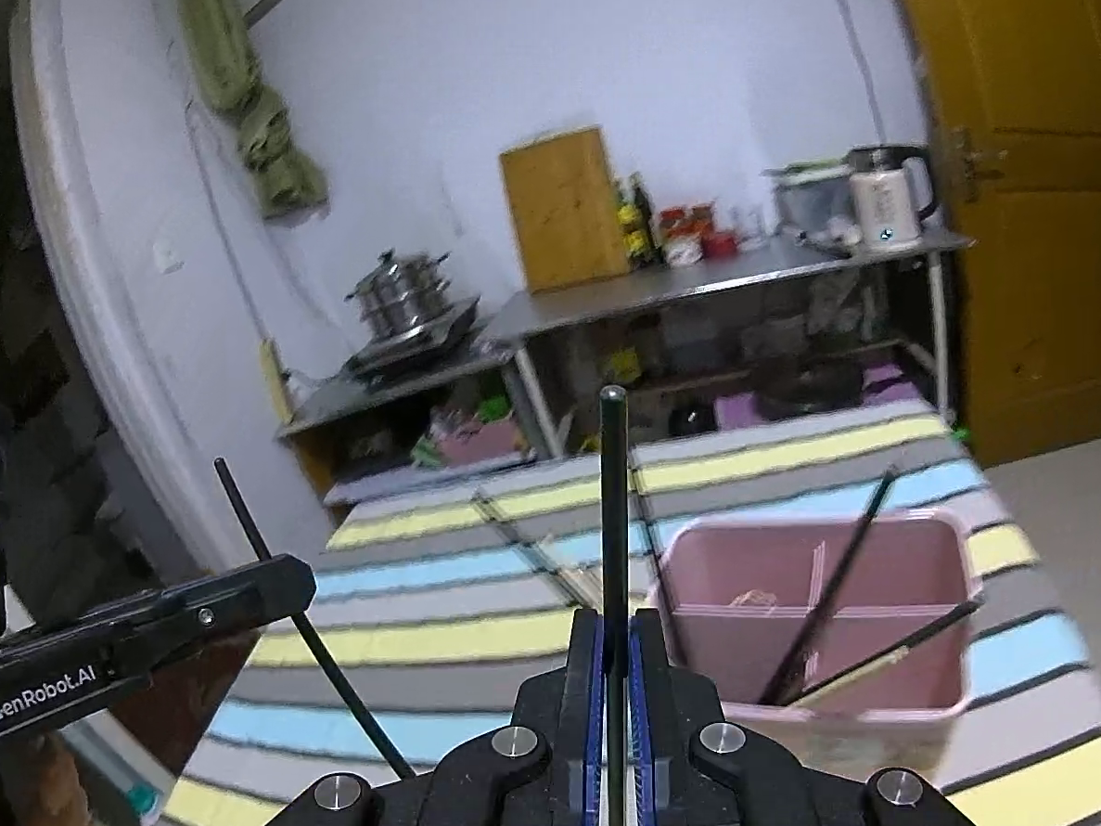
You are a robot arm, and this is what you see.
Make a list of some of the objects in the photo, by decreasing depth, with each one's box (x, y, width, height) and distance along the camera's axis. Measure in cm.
- wooden cutting board: [500, 127, 130, 165], 144.4 cm
- clear plastic container: [774, 163, 81, 76], 126.8 cm
- electric kettle: [847, 145, 92, 105], 103.8 cm
- pink plastic basket: [651, 510, 329, 268], 30.1 cm

